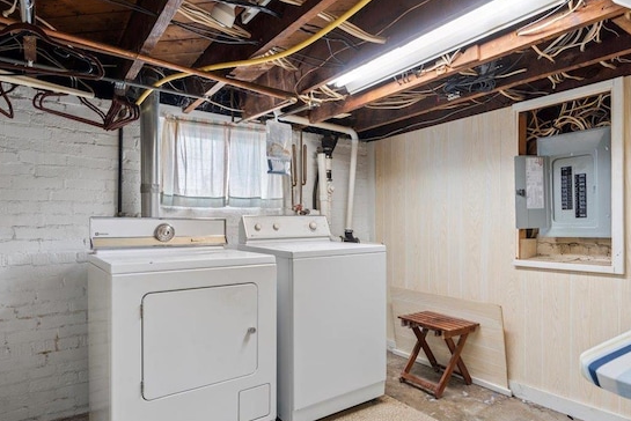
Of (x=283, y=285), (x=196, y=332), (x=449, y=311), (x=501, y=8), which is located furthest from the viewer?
(x=449, y=311)

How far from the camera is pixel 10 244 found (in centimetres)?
228

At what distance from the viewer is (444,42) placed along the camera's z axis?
1.77m

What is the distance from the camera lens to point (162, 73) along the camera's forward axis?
235 centimetres

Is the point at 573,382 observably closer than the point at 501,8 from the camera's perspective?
No

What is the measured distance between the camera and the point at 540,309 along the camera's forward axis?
2.56 meters

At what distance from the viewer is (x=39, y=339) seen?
2347 mm

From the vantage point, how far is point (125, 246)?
2314mm

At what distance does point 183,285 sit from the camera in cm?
186

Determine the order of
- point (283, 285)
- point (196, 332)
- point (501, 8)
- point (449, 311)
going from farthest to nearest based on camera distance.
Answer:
point (449, 311) → point (283, 285) → point (196, 332) → point (501, 8)

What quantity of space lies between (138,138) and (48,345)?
145cm

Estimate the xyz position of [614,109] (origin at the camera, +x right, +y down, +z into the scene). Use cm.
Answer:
(180, -61, 227)

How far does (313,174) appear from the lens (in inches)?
142

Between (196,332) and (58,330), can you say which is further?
(58,330)

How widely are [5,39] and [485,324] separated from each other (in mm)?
3340

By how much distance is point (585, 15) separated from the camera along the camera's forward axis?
5.13 ft

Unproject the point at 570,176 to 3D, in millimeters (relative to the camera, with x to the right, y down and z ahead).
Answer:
(1779, -236, 2621)

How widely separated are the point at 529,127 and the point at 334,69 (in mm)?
1691

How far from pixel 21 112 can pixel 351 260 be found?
7.24 feet

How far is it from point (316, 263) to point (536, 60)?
5.71 feet

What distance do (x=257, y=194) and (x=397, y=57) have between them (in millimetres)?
1649

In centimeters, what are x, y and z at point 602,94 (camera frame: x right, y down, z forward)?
(184, -74, 242)
